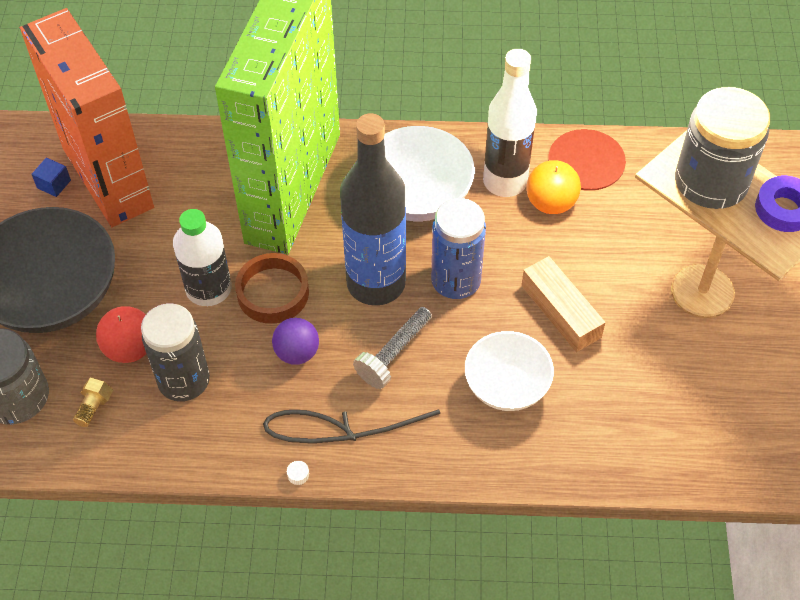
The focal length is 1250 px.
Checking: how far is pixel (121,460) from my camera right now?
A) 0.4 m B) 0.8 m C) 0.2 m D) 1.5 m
D
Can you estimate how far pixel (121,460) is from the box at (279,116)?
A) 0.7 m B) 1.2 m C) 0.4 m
C
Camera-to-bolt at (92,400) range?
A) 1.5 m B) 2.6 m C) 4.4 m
A
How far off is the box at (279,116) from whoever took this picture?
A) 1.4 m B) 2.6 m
A
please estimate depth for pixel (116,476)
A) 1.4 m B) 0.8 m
A
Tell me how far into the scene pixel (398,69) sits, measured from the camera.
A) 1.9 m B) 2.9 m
B
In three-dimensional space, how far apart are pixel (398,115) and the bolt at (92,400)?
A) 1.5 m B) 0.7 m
A
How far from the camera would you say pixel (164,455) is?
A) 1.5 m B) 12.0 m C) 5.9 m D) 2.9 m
A
